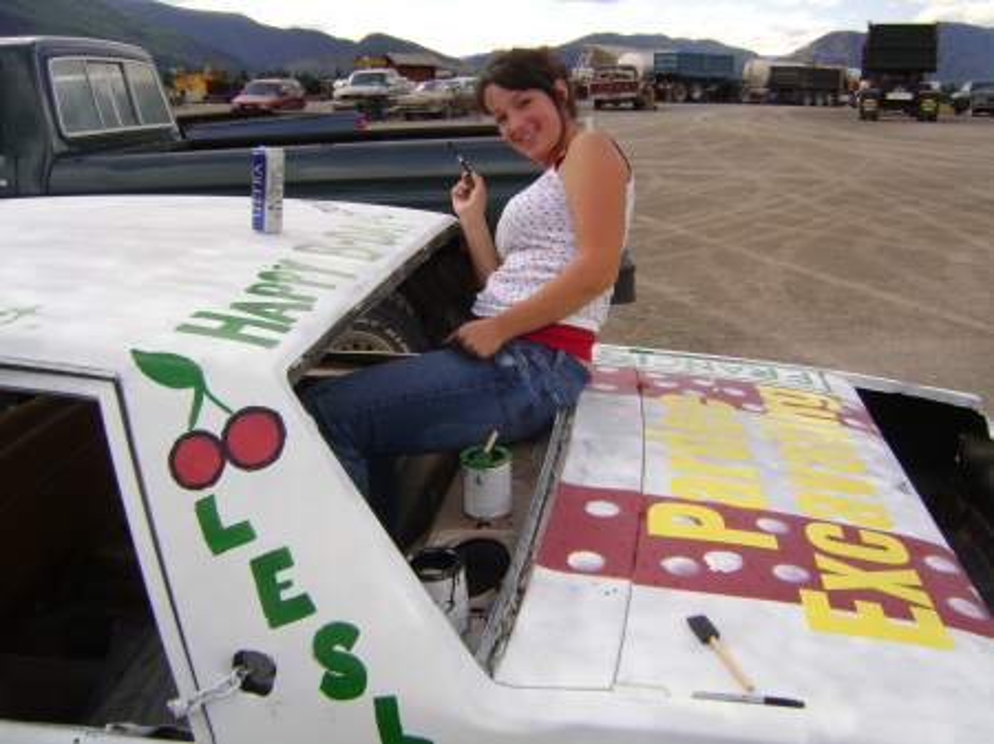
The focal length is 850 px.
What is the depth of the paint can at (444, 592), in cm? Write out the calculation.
Edges: (413, 552), (466, 631)
Actual span parallel to the image plane ≈ 17.1 cm
Span in the image = √((466 - 413)² + (631 - 552)²) = 95 px
Distance = focal length × actual span / span in the image = 850 × 17.1 / 95 = 153.0 cm
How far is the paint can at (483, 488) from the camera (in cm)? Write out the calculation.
Edges: (482, 446), (482, 521)
Actual span parallel to the image plane ≈ 17.0 cm
Span in the image = 521 - 446 = 75 px
Distance = focal length × actual span / span in the image = 850 × 17.0 / 75 = 192.7 cm
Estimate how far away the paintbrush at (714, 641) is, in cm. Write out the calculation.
Edges: (692, 615), (752, 693)
Actual span parallel to the image plane ≈ 15.8 cm
Span in the image = √((752 - 692)² + (693 - 615)²) = 98 px
Distance = focal length × actual span / span in the image = 850 × 15.8 / 98 = 137.0 cm
